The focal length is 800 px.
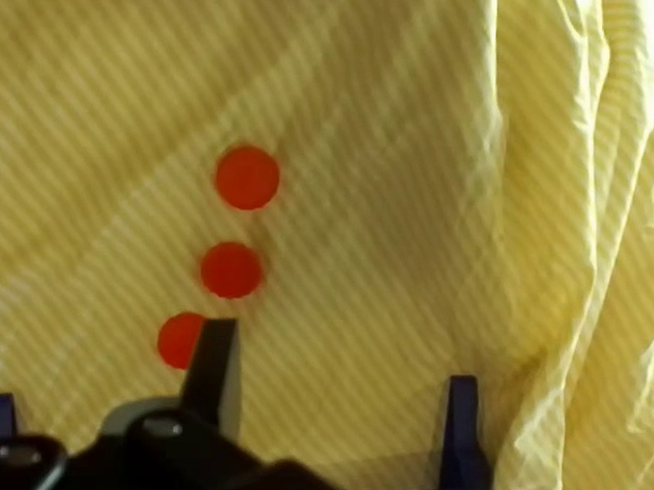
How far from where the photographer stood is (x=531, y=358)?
1.405 feet

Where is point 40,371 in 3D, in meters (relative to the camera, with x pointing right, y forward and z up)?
(-0.152, 0.419, -0.067)

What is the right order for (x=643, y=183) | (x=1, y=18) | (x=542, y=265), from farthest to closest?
(x=643, y=183)
(x=542, y=265)
(x=1, y=18)

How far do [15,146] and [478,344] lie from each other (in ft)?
0.843

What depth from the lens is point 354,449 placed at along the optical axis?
0.459 meters

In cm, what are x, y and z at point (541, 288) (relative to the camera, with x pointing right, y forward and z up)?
(10.8, 40.5, -2.2)

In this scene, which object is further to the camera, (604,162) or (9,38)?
(604,162)

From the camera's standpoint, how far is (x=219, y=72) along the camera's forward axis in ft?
1.259

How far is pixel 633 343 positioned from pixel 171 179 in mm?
274

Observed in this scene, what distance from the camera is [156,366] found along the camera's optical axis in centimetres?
42.7

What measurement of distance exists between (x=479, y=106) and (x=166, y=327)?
0.195 metres

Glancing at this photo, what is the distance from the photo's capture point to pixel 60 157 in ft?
1.264

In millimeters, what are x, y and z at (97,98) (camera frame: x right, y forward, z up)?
(-110, 380, 71)

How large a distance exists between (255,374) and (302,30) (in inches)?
7.26

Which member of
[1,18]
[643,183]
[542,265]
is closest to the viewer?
[1,18]

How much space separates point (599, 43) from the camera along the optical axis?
1.432 feet

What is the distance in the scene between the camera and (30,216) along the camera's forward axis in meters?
0.392

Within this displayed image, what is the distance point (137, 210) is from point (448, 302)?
16.9 cm

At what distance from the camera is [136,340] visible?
42.0cm

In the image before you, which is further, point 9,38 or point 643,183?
point 643,183

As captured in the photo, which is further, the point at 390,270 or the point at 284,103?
the point at 390,270

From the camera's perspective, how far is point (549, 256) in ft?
1.312

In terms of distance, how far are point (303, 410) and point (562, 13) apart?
0.250 m
